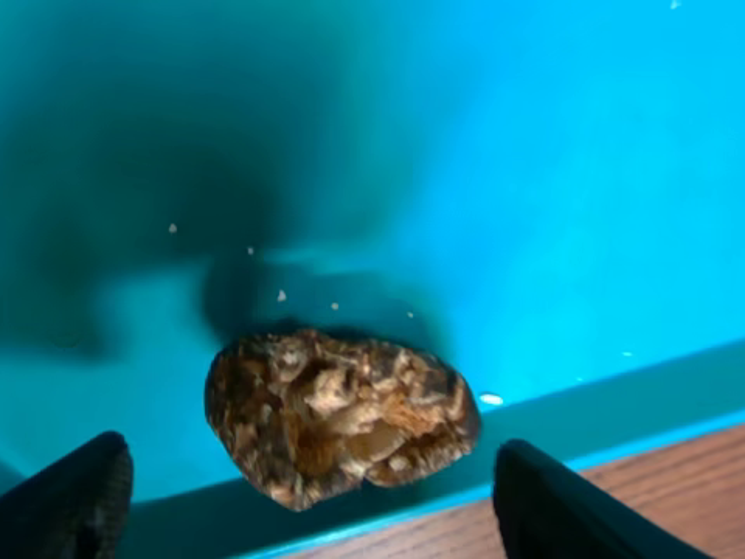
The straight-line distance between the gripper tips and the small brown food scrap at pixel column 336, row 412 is 0.01 m.
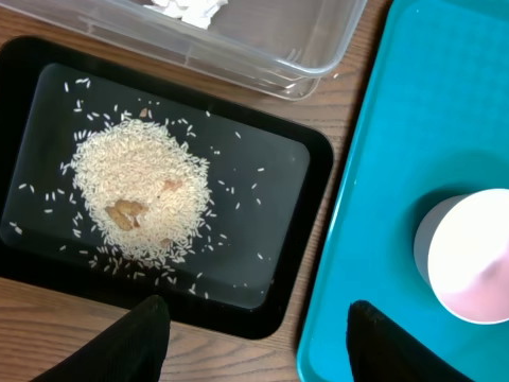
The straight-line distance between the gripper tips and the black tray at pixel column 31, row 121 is 0.29 m.
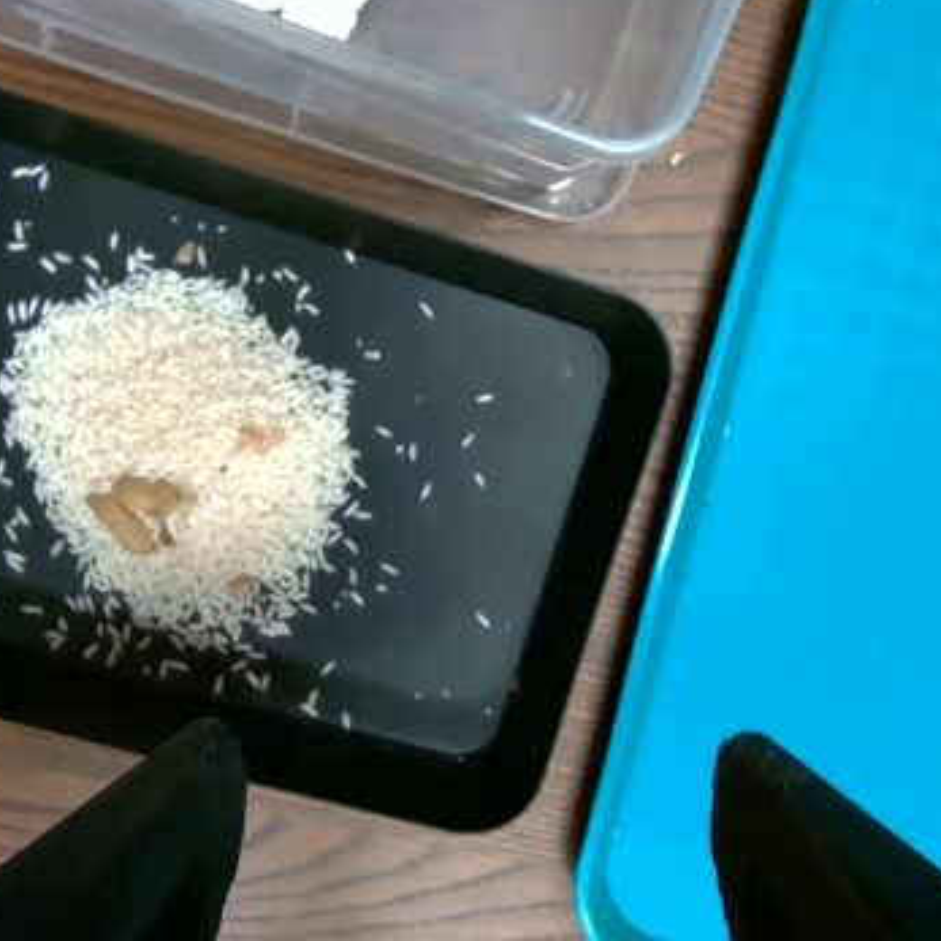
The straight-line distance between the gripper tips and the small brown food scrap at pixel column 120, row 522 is 0.24 m.
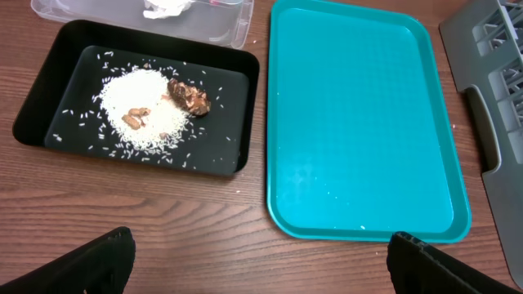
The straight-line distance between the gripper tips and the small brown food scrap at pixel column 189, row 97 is 0.30 m.
